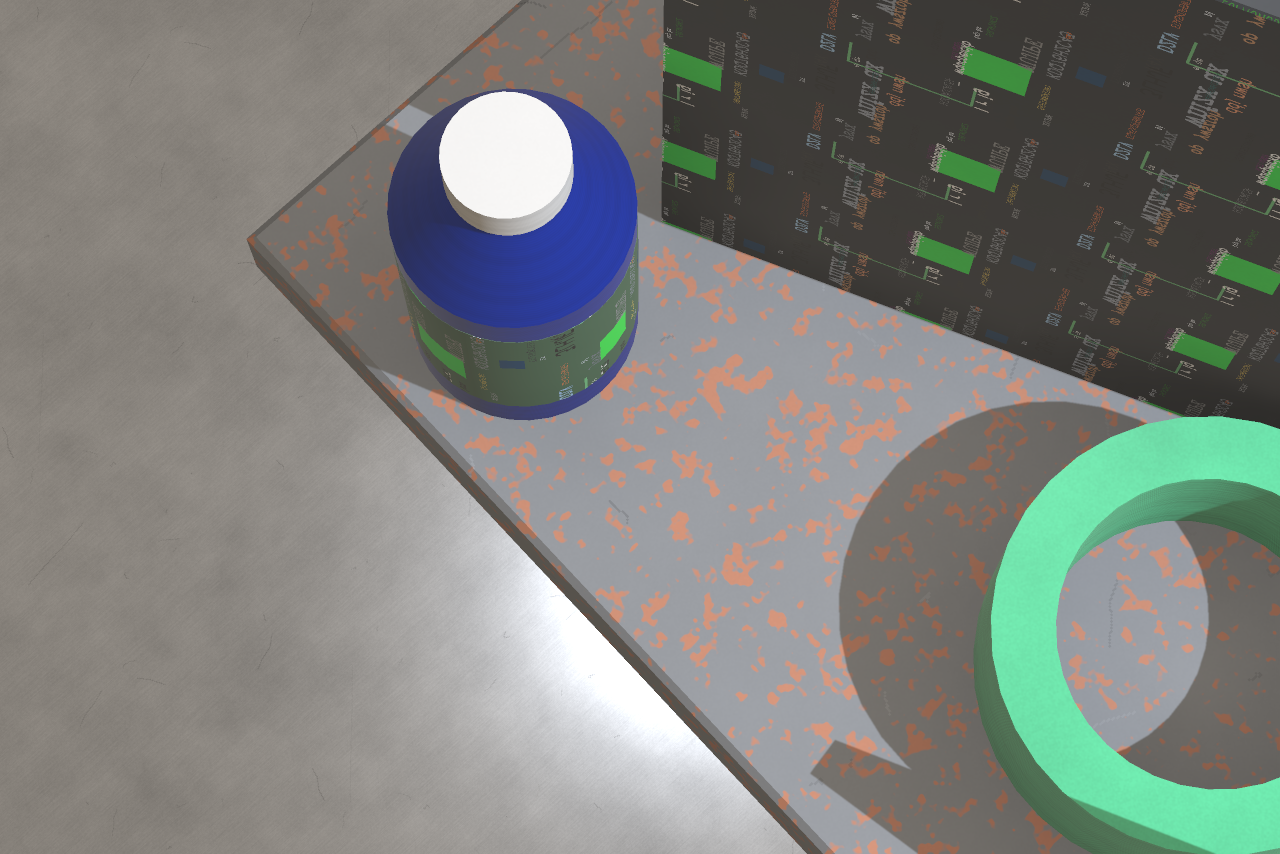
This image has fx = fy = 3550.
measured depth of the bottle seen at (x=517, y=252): 814 millimeters.
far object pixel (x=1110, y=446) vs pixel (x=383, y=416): Pixel (x=383, y=416).
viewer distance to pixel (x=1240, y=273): 796 millimeters.
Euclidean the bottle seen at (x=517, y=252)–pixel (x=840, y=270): 124 millimeters.
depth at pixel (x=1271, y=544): 904 millimeters.
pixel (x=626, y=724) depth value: 1564 millimeters.
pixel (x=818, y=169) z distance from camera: 839 millimeters.
